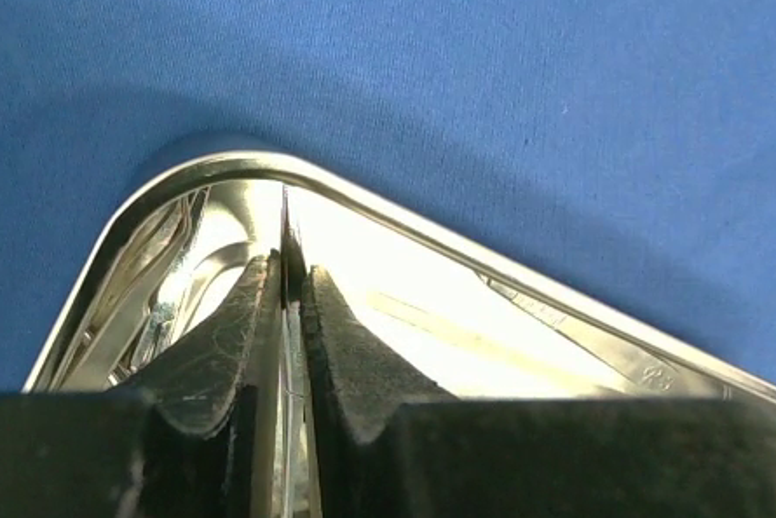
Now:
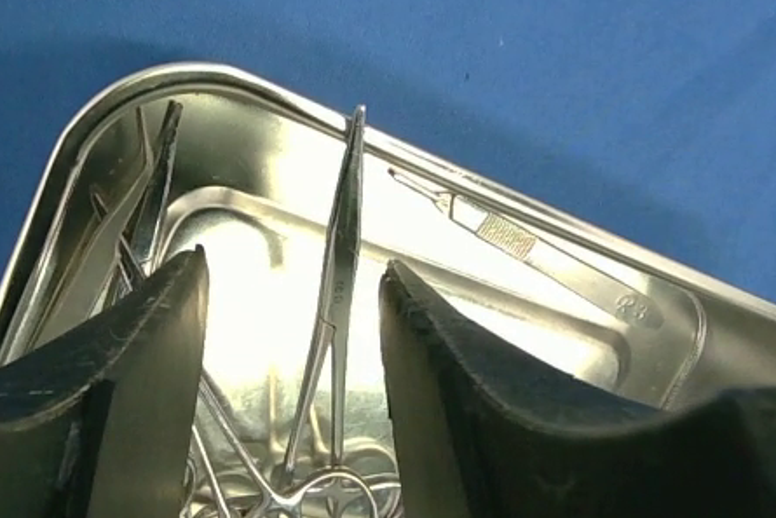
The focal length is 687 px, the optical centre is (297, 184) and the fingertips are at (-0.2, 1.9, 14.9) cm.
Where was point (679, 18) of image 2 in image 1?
[748, 94]
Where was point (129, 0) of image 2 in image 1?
[190, 43]
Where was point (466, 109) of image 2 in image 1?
[522, 172]
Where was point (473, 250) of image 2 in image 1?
[504, 315]
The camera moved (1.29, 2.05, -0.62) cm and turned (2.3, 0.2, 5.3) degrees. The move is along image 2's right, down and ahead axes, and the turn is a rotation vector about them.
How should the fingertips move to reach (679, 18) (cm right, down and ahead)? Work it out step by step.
In image 1: (748, 94)
Lens distortion: small
With the camera's turn undone = (748, 94) rotated by (-2.3, -0.2, -5.3) degrees = (733, 81)
Parallax in y = 81 − 18 = 63 px
Pixels from centre = 81 − 184 = -103 px
Depth = (focal length × move down − pixels from centre × move ahead) ÷ parallax = (687 × 2.05 − (-103) × (-0.62)) ÷ 63 = (1408.35 − 63.86) ÷ 63 = 1344.49 ÷ 63 = 21.3 cm
Right of the camera ≈ 12.0 cm
Down from the camera ≈ -5.2 cm
Offset = (right, down, depth) − fingertips = (12.0, -5.2, 21.3) − (-0.2, 1.9, 14.9) = (12.2, -7.1, 6.4) cm
Between the fingers? no
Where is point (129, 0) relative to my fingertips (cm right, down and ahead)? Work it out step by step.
In image 1: (190, 43)
Lens distortion: small
With the camera's turn undone = (190, 43) rotated by (-2.3, -0.2, -5.3) degrees = (177, 82)
Parallax in y = 82 − 0 = 82 px
Pixels from centre = 82 − 184 = -102 px
Depth = (focal length × move down − pixels from centre × move ahead) ÷ parallax = (687 × 2.05 − (-102) × (-0.62)) ÷ 82 = (1408.35 − 63.24) ÷ 82 = 1345.11 ÷ 82 = 16.4 cm
Right of the camera = (x − centre x) × depth ÷ focal length = (129 − 297) × 16.4 ÷ 687 = -4.0 cm
Down from the camera = (y − centre y) × depth ÷ focal length = (0 − 184) × 16.4 ÷ 687 = -4.4 cm
Offset = (right, down, depth) − fingertips = (-4.0, -4.4, 16.4) − (-0.2, 1.9, 14.9) = (-3.8, -6.3, 1.5) cm
Between the fingers? no
